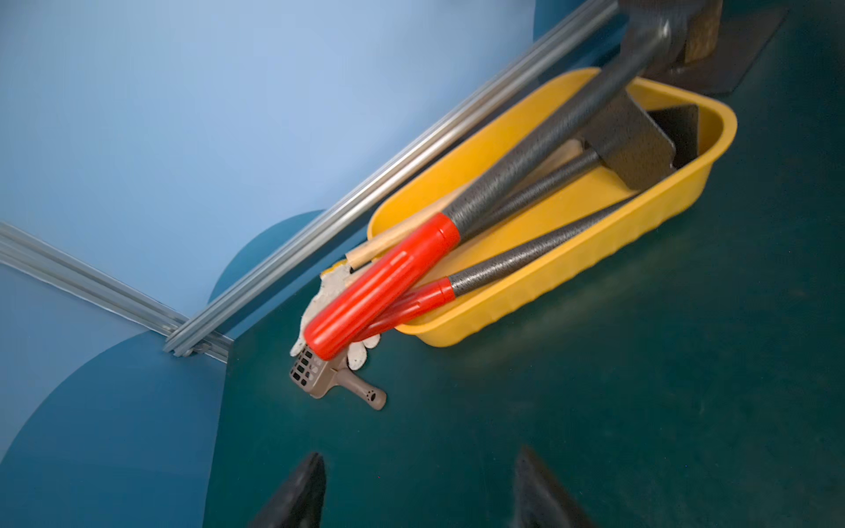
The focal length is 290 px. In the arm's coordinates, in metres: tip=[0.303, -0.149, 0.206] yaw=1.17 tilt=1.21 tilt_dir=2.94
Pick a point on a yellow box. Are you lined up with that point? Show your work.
Yellow box: at (482, 306)
Going straight down, the gripper lands at: (534, 509)
Gap right in the picture: about -0.003 m
Gap up in the picture: about 0.146 m
Picture right, in the arm's axes = (cos(yaw), sin(yaw)) = (cos(1.17), sin(1.17)) = (0.390, 0.921)
Picture up, in the arm's axes = (-sin(yaw), cos(yaw)) = (-0.921, 0.390)
Move = gap right * picture right + gap up * picture up = -0.003 * (0.390, 0.921) + 0.146 * (-0.921, 0.390) = (-0.136, 0.054) m
New position = tip + move = (0.303, -0.149) + (-0.136, 0.054) = (0.167, -0.095) m
Distance to move = sqrt((-0.136)^2 + 0.054^2) = 0.146 m
Lined up (within 0.02 m)? 0.146 >= 0.02, so no
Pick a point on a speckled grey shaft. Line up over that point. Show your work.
Speckled grey shaft: at (476, 200)
Going straight down, the gripper lands at: (534, 509)
Gap right in the picture: about 0.031 m (measured in the arm's xy plane; from this camera angle, the point appears left of the landing spot)
Gap up in the picture: about 0.138 m
Picture right, in the arm's axes = (cos(yaw), sin(yaw)) = (cos(1.17), sin(1.17)) = (0.390, 0.921)
Picture up, in the arm's axes = (-sin(yaw), cos(yaw)) = (-0.921, 0.390)
Move = gap right * picture right + gap up * picture up = 0.031 * (0.390, 0.921) + 0.138 * (-0.921, 0.390) = (-0.115, 0.082) m
New position = tip + move = (0.303, -0.149) + (-0.115, 0.082) = (0.188, -0.067) m
Distance to move = sqrt((-0.115)^2 + 0.082^2) = 0.141 m
Lined up before moving (within 0.02 m)? 0.141 >= 0.02, so no
